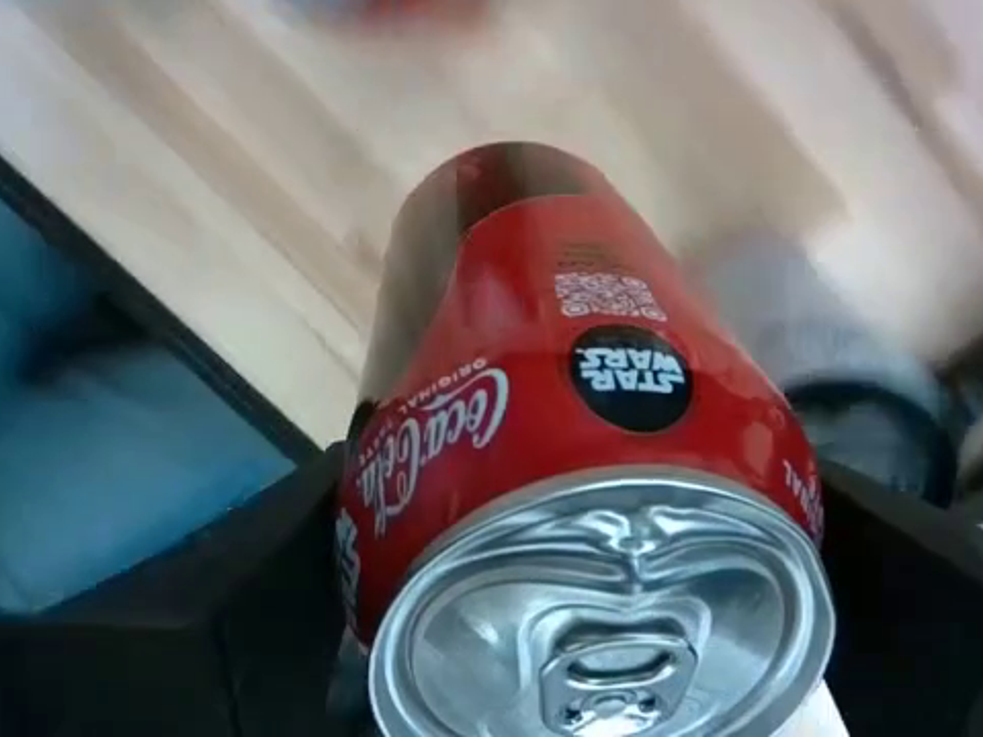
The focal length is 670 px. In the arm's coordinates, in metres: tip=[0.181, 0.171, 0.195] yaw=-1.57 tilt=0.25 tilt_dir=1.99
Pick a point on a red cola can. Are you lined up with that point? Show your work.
Red cola can: at (578, 518)
Going straight down, the gripper lands at: (582, 478)
Offset right in the picture ≈ 0.004 m
Offset up in the picture ≈ 0.023 m, after correcting for the viewing angle (in raw pixels, the point is below the landing spot)
Picture right, in the arm's axes = (cos(yaw), sin(yaw)) = (cos(-1.57), sin(-1.57)) = (0.001, -1.000)
Picture up, in the arm's axes = (-sin(yaw), cos(yaw)) = (1.000, 0.001)
Move = offset right × picture right + offset up × picture up = 0.004 × (0.001, -1.000) + 0.023 × (1.000, 0.001) = (0.023, -0.004) m
New position = tip + move = (0.181, 0.171) + (0.023, -0.004) = (0.204, 0.167) m
Distance to move = √(0.023² + (-0.004)²) = 0.023 m
Lined up (within 0.02 m)? 0.023 ≥ 0.02, so no
